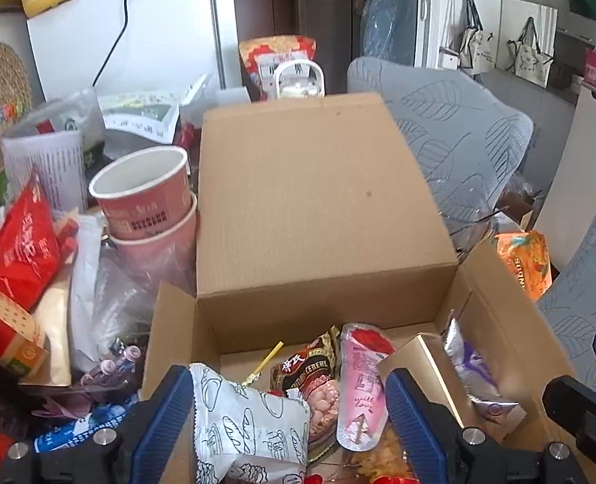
- 3D dist the silver-and-purple pouch located at column 477, row 376 to the pink rose-printed cone packet located at column 360, row 386: 9.9 centimetres.
- measured depth of the red snack bag located at column 26, row 249: 25.4 centimetres.
- Euclidean distance the red snack bag located at column 26, row 249 to the dark cereal packet located at column 302, row 364: 30.5 centimetres.
- sensor-to-point column 287, row 19 distance: 296.4 centimetres.
- the dark cereal packet located at column 302, row 364 range from camera: 23.6 centimetres.
- the silver-and-purple pouch located at column 477, row 376-the white fridge located at column 139, row 37 closer to camera: The silver-and-purple pouch.
- the open cardboard box located at column 324, row 222 camera distance: 28.3 centimetres.
